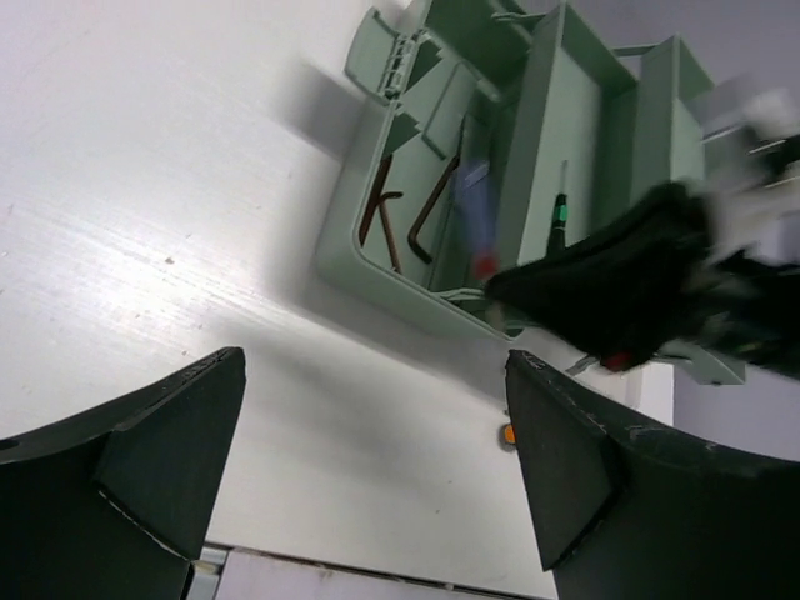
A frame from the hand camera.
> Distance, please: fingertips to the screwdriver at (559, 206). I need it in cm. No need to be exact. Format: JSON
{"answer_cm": 45}
